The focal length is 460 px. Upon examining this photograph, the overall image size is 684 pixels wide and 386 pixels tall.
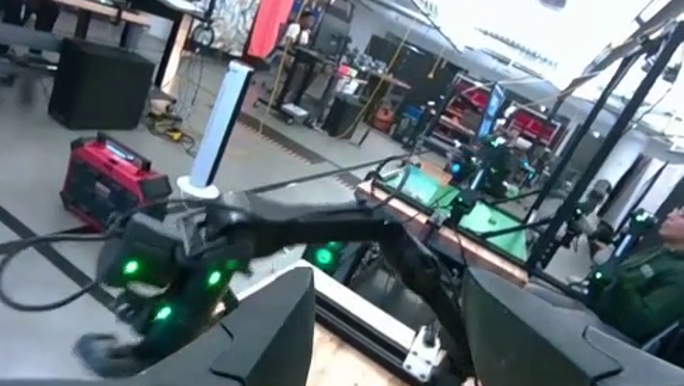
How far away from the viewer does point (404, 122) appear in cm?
545.7

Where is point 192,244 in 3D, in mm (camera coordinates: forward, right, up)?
(463, -151, -53)

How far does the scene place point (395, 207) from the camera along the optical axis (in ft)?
6.08

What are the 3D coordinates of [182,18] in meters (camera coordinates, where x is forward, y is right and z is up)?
(4.176, -1.431, 1.563)

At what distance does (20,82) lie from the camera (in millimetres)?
3564

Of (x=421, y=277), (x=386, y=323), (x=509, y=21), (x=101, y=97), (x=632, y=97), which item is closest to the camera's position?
(x=421, y=277)

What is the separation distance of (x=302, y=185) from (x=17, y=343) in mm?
2834

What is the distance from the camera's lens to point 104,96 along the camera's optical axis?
3287 millimetres

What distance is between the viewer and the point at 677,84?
13.898ft

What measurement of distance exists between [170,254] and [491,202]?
2353 mm

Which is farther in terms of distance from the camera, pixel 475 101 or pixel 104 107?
pixel 475 101

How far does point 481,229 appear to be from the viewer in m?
2.02

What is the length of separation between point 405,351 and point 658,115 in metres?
4.75

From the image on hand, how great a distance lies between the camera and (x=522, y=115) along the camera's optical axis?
4.89 metres

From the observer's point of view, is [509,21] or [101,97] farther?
[509,21]

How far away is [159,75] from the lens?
4314 mm

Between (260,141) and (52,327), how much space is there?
3.43 m

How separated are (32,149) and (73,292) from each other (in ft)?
4.40

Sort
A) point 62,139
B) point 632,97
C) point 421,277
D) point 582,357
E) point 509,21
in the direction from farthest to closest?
1. point 509,21
2. point 62,139
3. point 632,97
4. point 421,277
5. point 582,357

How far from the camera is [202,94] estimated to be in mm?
4873

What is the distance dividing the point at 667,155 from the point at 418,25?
9.567 ft

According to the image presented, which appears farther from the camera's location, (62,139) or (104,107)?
(104,107)

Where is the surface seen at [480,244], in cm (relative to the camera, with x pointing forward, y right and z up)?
(183.8, 56.6, -21.3)
